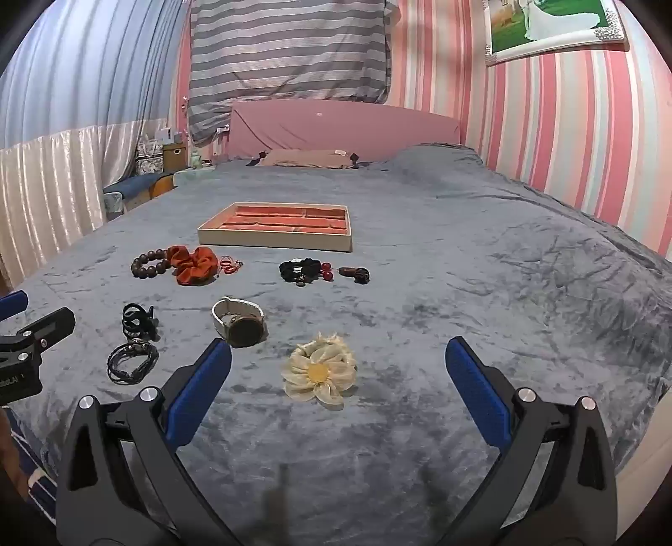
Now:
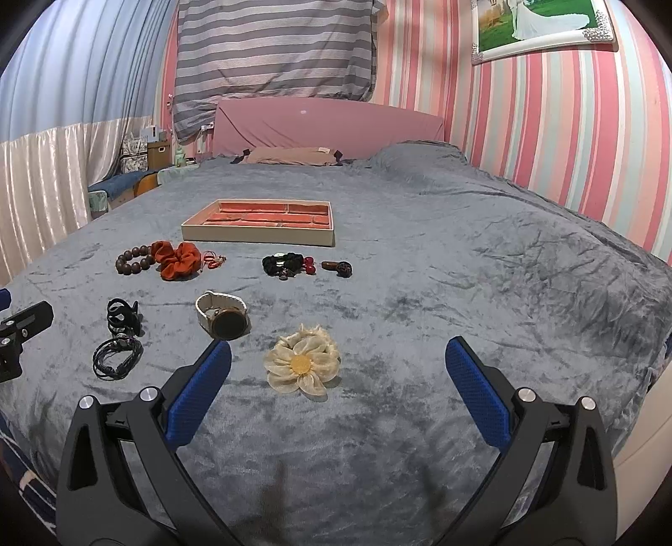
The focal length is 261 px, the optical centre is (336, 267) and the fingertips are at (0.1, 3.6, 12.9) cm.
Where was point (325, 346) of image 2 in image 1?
[342, 355]
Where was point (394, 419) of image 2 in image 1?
[409, 429]
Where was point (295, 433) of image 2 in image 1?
[310, 442]
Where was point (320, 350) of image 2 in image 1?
[337, 359]
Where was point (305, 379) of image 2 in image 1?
[322, 388]
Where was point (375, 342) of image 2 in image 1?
[392, 351]
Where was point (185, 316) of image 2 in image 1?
[201, 321]
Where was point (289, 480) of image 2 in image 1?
[303, 488]
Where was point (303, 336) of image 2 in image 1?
[320, 345]
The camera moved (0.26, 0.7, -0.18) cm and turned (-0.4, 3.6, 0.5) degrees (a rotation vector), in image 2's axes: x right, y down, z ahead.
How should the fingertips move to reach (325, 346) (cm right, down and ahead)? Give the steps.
Match in image 1: (342, 355)
Lens distortion: small
Corrected for the turn = (342, 355) rotated by (0.4, -3.6, -0.5) degrees = (326, 353)
Shift in y = 353 - 346 = 7 px, too small to triangulate
Estimated depth ≈ 24.8 cm
Right of the camera ≈ -1.1 cm
Down from the camera ≈ 7.8 cm
Offset = (right, down, depth) - fingertips = (-1.1, 7.8, 24.8) - (0.1, 3.6, 12.9) = (-1.2, 4.2, 11.9) cm
Would the fingertips close on that exact spot? no
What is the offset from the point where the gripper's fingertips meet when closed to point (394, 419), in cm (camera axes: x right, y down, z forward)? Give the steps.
Match in image 1: (409, 429)
Lens distortion: too large to triangulate
Estimated depth ≈ 20.8 cm
Right of the camera ≈ 5.4 cm
Down from the camera ≈ 14.2 cm
Offset = (right, down, depth) - fingertips = (5.4, 14.2, 20.8) - (0.1, 3.6, 12.9) = (5.3, 10.6, 7.9) cm
Would the fingertips close on that exact spot? no
